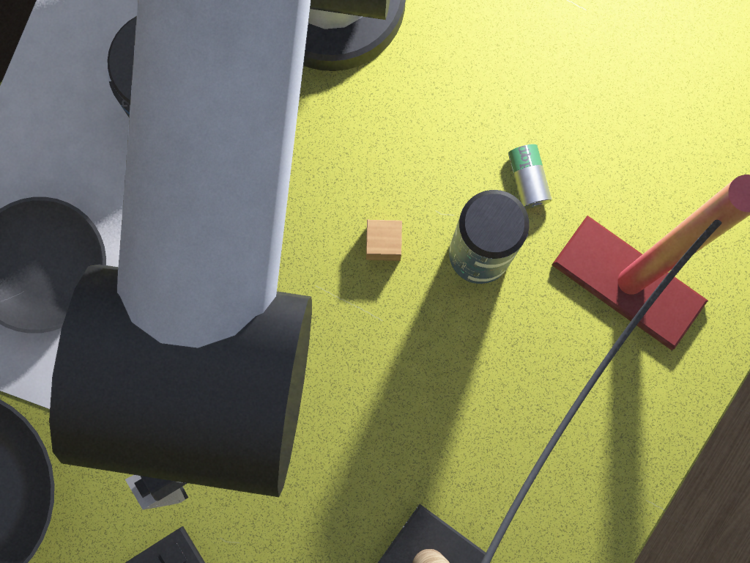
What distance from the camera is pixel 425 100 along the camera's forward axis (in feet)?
3.634

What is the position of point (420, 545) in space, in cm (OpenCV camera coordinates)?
(3.7, 21.5, 103.4)

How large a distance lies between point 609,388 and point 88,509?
0.447m

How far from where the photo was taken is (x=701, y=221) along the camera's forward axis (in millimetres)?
802

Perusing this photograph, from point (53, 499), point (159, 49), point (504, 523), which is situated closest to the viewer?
point (159, 49)

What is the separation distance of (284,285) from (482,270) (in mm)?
177

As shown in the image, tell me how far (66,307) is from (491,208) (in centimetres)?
37.4

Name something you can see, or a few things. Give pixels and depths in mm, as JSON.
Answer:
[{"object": "cube", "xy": [384, 240], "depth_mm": 1058}, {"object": "battery", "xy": [529, 176], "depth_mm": 1071}]

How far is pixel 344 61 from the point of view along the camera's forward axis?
1.082 meters

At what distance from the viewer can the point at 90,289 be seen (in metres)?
0.589

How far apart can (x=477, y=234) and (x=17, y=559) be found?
45.1 cm

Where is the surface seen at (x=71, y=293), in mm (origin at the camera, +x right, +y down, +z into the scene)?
(-257, 10, 1074)

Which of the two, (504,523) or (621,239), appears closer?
(504,523)

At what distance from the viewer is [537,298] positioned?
108.1 cm

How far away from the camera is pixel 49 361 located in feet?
3.509

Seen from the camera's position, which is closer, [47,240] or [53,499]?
[53,499]

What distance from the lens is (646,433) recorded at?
1.064 meters

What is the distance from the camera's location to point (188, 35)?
0.530 metres
